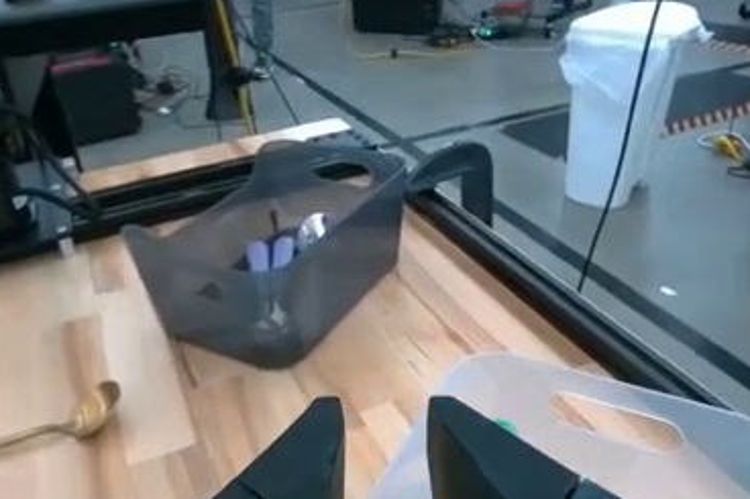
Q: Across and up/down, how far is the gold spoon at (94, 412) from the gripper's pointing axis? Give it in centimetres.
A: Left: 15.8 cm, down: 15.0 cm.
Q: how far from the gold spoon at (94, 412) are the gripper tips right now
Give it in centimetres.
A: 34.1 cm.
